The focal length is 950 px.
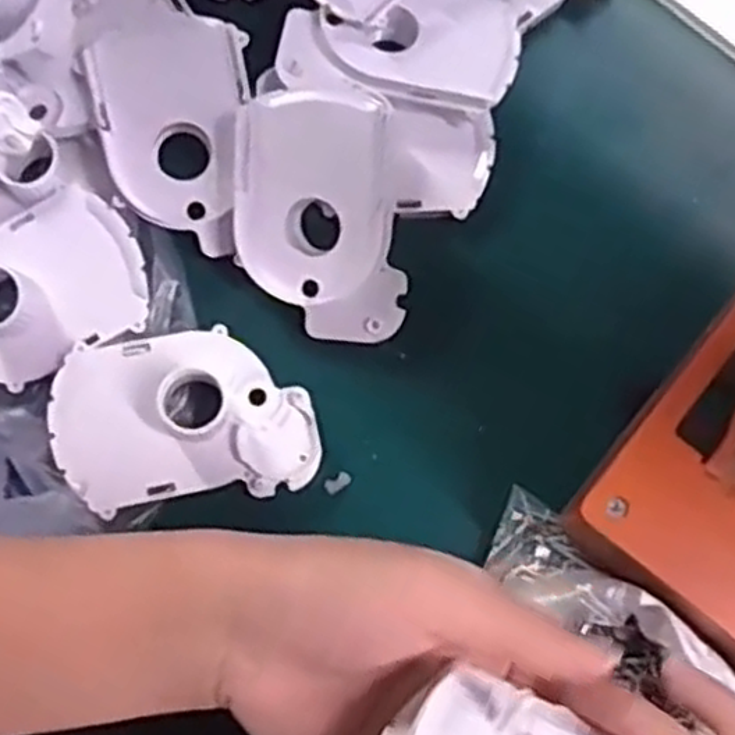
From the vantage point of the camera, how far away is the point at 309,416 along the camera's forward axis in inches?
15.22

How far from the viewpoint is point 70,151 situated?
16.12 inches

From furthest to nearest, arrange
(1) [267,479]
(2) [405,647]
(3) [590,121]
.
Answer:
(3) [590,121] > (1) [267,479] > (2) [405,647]

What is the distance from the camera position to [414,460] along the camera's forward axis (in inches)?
15.51

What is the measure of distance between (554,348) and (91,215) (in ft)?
0.662

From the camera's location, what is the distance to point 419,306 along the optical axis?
0.404m

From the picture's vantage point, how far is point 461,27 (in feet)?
1.364

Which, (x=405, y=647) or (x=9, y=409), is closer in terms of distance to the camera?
(x=405, y=647)

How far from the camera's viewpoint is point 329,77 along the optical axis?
40.9 cm

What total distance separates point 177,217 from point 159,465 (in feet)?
0.343

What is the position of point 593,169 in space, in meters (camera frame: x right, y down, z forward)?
(0.100, -0.088, 0.423)

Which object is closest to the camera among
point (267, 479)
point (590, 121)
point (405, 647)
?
point (405, 647)

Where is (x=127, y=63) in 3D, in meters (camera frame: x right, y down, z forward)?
(-0.099, -0.125, 0.388)

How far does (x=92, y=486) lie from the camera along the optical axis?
0.373m

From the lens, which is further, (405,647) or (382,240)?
(382,240)

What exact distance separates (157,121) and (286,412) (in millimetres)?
133

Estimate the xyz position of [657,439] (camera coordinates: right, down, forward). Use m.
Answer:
(0.098, 0.024, 0.324)

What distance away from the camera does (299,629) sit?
0.255m

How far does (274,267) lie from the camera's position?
39.5cm

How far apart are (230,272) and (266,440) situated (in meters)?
0.075

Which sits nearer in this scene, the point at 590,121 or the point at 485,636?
the point at 485,636

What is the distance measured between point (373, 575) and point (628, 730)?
0.260 feet

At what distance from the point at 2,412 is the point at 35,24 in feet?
0.508
